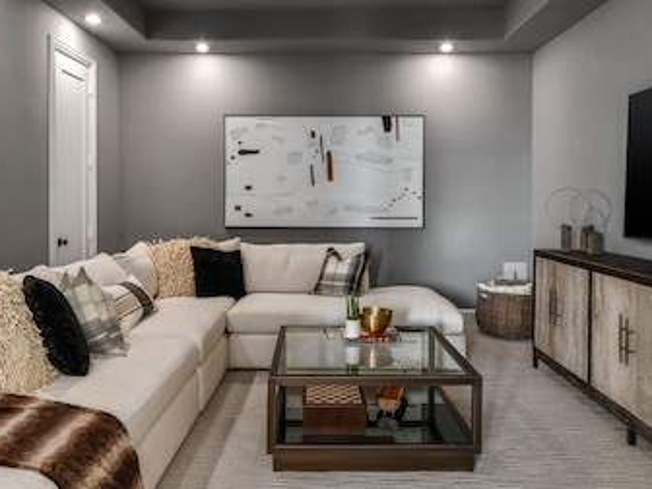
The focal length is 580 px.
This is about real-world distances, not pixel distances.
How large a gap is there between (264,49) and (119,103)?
148 cm

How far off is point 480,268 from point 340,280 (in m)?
1.57

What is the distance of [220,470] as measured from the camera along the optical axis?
265cm

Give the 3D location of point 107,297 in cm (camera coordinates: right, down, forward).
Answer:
(-112, 27, 297)

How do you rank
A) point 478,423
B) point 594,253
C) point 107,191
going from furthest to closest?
1. point 107,191
2. point 594,253
3. point 478,423

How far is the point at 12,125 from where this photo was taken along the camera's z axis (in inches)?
138

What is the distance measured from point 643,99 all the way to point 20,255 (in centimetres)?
395

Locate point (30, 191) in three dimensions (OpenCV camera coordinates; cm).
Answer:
(-193, -35, 371)

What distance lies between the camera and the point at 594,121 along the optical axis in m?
4.24

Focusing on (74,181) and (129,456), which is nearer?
(129,456)

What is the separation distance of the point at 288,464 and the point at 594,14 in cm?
374

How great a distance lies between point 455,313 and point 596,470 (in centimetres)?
167

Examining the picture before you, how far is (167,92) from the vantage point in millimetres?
5386

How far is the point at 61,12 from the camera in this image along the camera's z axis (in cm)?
411

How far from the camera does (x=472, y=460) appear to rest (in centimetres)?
264

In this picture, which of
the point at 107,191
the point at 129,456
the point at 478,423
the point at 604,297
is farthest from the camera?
the point at 107,191

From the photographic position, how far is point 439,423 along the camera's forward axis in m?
2.93

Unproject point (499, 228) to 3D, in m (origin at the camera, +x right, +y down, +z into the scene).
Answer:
(1.64, -0.17, 5.50)

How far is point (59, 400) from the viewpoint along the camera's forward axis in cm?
217

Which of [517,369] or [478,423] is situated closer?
[478,423]

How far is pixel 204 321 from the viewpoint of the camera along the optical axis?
3.63 metres

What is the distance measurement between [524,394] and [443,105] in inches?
113
